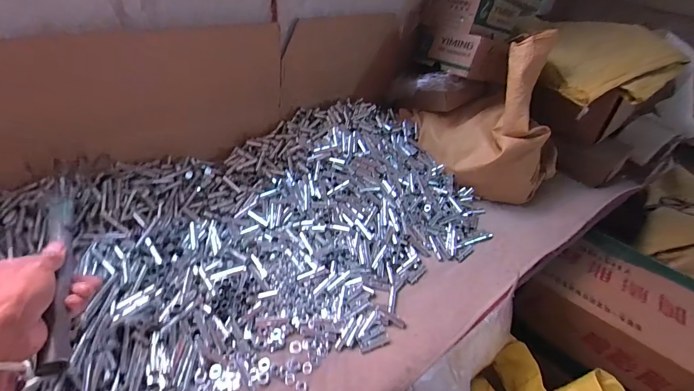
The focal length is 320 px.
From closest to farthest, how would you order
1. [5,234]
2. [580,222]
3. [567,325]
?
[5,234] → [580,222] → [567,325]

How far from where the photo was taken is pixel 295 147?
61.1 centimetres

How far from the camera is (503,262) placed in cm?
56.2

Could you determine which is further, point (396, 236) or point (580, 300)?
point (580, 300)

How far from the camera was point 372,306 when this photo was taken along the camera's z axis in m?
0.483

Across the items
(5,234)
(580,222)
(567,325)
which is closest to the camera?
(5,234)

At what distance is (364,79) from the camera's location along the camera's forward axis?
2.478 feet

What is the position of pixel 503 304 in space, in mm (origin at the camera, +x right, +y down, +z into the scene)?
(256, 179, 532)

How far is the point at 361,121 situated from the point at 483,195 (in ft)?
1.000

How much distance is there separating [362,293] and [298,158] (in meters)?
0.268

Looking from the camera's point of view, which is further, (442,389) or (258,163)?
(258,163)

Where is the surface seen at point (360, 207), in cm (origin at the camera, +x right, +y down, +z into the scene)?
(2.4, 2.1, 57.1)

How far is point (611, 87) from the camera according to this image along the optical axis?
1.864 feet

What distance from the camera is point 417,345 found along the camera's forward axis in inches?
17.71

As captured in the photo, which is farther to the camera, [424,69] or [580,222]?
[424,69]

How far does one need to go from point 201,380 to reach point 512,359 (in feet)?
1.806

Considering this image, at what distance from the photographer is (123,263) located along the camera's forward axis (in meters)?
0.419

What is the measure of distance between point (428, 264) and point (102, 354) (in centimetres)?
46.4

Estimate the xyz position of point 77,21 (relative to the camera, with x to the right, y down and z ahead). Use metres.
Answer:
(-0.348, -0.224, 0.418)

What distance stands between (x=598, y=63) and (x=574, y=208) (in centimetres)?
28.6

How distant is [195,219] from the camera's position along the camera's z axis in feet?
1.707

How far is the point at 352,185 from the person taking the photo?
58.5cm

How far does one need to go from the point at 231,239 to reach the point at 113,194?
19.4 cm
